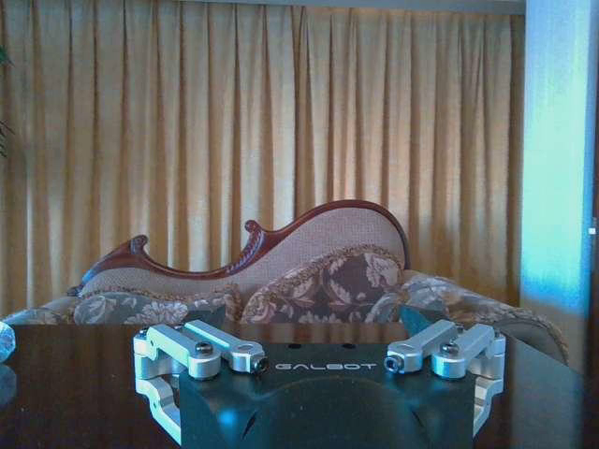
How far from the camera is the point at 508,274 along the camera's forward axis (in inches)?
98.38

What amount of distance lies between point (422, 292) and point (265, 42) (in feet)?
6.29

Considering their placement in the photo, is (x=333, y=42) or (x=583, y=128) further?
(x=333, y=42)

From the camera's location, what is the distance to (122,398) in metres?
0.41

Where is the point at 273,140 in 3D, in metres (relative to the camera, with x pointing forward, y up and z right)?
(2.374, 0.554, -0.141)

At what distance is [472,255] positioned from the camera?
2.52 meters

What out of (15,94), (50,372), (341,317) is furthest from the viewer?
(15,94)

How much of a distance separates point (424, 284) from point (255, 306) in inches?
28.48

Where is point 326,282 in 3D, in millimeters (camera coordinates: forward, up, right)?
(1604, -244, 134)

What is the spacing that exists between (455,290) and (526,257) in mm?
973

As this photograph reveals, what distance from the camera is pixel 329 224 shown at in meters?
1.85

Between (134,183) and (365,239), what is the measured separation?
150.6 centimetres

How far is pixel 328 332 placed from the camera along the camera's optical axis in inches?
25.76

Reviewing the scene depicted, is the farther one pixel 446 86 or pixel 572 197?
pixel 446 86

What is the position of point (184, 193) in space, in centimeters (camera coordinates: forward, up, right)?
(235.5, 21.3, -71.2)

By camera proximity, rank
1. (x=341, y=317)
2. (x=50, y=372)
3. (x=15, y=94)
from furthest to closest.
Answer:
(x=15, y=94) > (x=341, y=317) > (x=50, y=372)

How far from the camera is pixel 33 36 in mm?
2254

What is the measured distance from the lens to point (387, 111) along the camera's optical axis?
2.46 meters

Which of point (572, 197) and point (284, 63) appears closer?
point (572, 197)

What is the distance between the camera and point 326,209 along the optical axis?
1.89 metres

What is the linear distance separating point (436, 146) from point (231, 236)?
150.8cm

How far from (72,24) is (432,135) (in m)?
2.42

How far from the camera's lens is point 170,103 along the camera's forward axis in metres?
2.33
